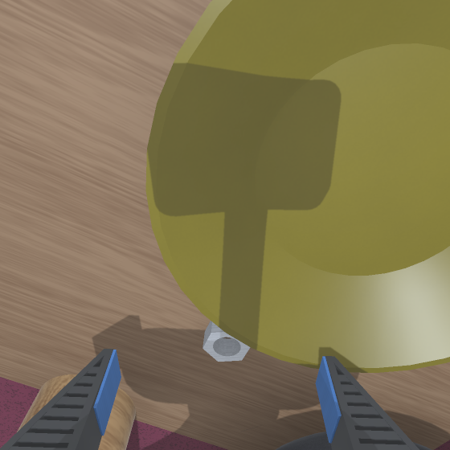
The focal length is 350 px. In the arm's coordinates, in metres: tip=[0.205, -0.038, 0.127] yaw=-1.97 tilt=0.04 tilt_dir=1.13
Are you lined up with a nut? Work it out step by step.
Nut: pixel (222, 345)
Where the gripper would land: (223, 313)
Error right in the picture: about 0.001 m
Error up in the picture: about -0.016 m
Picture right, in the arm's axes = (cos(yaw), sin(yaw)) = (cos(-1.97), sin(-1.97)) = (-0.389, -0.921)
Picture up, in the arm's axes = (-sin(yaw), cos(yaw)) = (0.921, -0.389)
Move = error right * picture right + error up * picture up = 0.001 * (-0.389, -0.921) + (-0.016) * (0.921, -0.389) = (-0.015, 0.005) m
Target = tip + move = (0.205, -0.038) + (-0.015, 0.005) = (0.190, -0.033) m
Length of the move = sqrt((-0.015)^2 + 0.005^2) = 0.016 m
Lined up (within 0.02 m)? 0.016 < 0.02, so yes
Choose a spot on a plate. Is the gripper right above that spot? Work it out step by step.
Plate: pixel (311, 178)
Where the gripper would land: (223, 313)
Error right in the picture: about 0.029 m
Error up in the picture: about 0.071 m
Picture right, in the arm's axes = (cos(yaw), sin(yaw)) = (cos(-1.97), sin(-1.97)) = (-0.389, -0.921)
Picture up, in the arm's axes = (-sin(yaw), cos(yaw)) = (0.921, -0.389)
Move = error right * picture right + error up * picture up = 0.029 * (-0.389, -0.921) + 0.071 * (0.921, -0.389) = (0.054, -0.054) m
Target = tip + move = (0.205, -0.038) + (0.054, -0.054) = (0.259, -0.092) m
Length of the move = sqrt(0.054^2 + (-0.054)^2) = 0.076 m
Lined up (within 0.02 m)? 0.076 >= 0.02, so no
